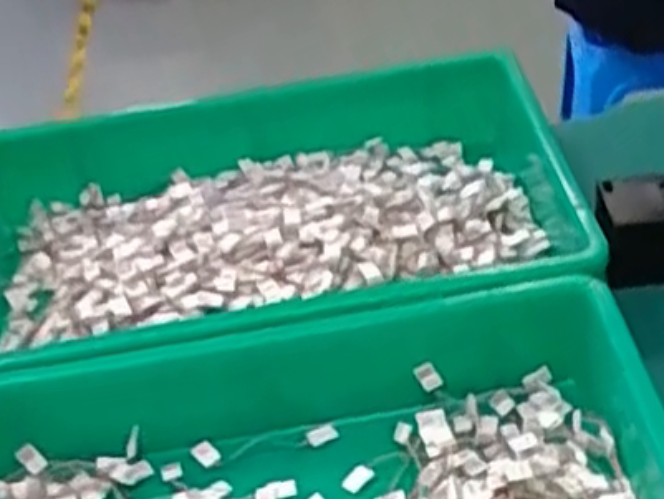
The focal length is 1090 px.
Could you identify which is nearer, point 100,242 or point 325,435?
point 325,435

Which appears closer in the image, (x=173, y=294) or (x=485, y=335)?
(x=485, y=335)

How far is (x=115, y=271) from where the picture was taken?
0.783 meters

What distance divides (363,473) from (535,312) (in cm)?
14.4

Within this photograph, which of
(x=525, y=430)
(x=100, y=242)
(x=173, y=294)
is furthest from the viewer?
(x=100, y=242)

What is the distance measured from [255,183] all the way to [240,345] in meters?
0.216

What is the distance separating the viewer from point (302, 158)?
89.6cm

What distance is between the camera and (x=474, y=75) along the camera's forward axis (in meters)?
0.860

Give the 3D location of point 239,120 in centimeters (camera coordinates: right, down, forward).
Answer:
(-7.1, -9.9, 84.9)

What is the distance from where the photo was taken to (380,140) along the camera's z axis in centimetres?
89.8

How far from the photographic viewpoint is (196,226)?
2.595ft

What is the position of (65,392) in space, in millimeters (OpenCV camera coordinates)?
(-158, 85, 660)

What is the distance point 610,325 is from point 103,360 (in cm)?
30.9

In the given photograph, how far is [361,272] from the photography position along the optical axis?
752 mm

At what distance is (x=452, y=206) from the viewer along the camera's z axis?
0.831 metres

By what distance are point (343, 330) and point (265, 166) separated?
0.795ft

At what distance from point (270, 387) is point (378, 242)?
0.155 m

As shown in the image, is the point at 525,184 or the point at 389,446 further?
the point at 525,184

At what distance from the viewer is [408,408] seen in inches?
27.11

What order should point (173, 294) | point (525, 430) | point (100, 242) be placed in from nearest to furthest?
point (525, 430), point (173, 294), point (100, 242)

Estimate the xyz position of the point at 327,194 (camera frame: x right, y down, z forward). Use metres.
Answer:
(-0.004, -0.041, 0.815)

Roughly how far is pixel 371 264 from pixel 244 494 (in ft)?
0.620

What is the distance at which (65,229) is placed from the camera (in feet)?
2.864
